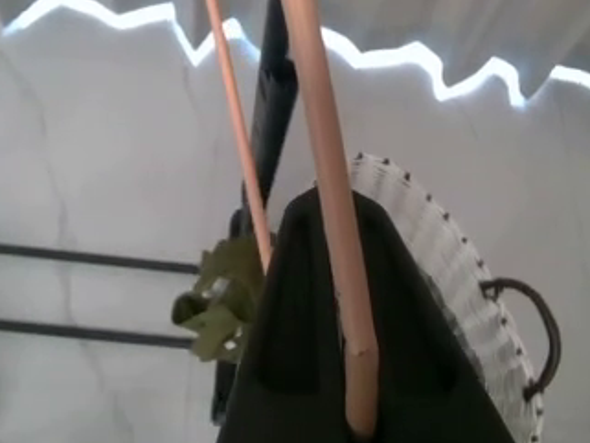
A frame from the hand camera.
Of the surface at (x=537, y=96) and the surface at (x=125, y=280), the camera is closer to the surface at (x=125, y=280).
The distance between the lens and the surface at (x=381, y=79) is 1.38 metres.
Looking through the camera, the surface at (x=555, y=78) is about 1.43 metres away.
Between the surface at (x=484, y=287) and the surface at (x=24, y=177), the nearer to the camera turns out to be the surface at (x=484, y=287).
Measured in 3D, the distance from the surface at (x=484, y=287) to the surface at (x=555, y=78) is 0.91 metres.
The real-world distance between the surface at (x=511, y=370) and the surface at (x=125, y=280) is approximately 0.71 metres.
